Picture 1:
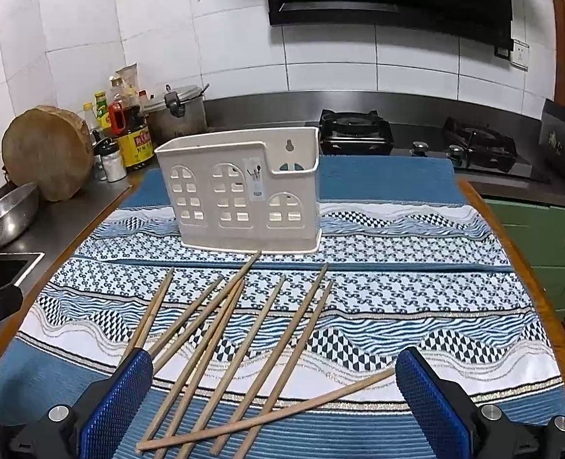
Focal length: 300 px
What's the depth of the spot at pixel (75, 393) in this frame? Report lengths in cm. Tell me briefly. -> Maybe 22 cm.
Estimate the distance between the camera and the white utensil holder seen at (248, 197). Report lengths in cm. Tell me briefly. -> It's roughly 34 cm from the lens.
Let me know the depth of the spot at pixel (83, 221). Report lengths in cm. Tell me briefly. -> Estimated at 58 cm.
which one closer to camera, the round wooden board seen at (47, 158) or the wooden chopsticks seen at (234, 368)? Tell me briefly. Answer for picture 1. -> The wooden chopsticks, I think.
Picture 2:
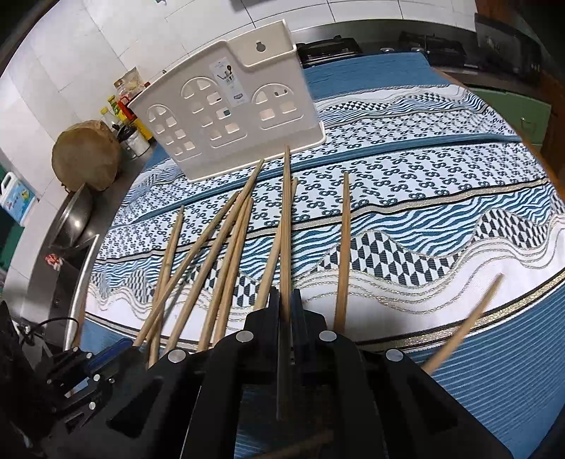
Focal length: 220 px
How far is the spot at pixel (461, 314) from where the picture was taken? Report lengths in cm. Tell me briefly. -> Approximately 10 cm.
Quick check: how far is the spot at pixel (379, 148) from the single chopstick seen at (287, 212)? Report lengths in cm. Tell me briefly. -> My estimate is 11 cm.
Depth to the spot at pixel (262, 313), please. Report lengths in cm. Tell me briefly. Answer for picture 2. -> 10 cm, roughly.
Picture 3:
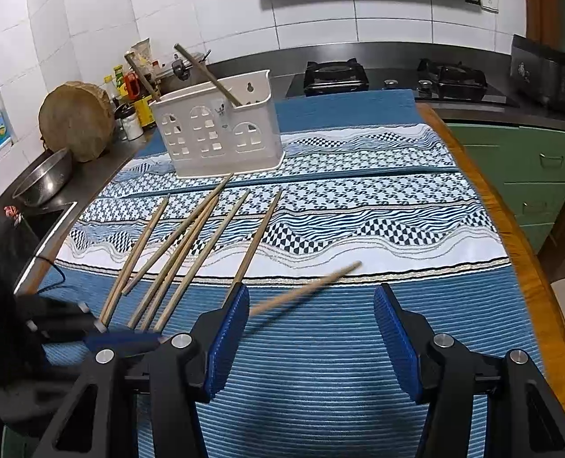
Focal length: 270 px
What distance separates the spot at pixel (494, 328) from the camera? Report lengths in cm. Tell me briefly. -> Roughly 17 cm from the viewpoint.
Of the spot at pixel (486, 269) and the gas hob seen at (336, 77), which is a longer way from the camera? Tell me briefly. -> I think the gas hob seen at (336, 77).
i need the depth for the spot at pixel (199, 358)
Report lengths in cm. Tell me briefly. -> Close to 7 cm.
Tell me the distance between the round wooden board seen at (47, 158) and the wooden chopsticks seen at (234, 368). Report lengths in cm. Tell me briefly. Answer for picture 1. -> I'd say 81 cm.
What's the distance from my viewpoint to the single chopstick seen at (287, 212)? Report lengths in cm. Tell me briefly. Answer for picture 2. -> Its depth is about 18 cm.
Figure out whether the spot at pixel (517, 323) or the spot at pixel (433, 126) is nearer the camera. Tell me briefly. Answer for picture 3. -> The spot at pixel (517, 323), by the look of it.
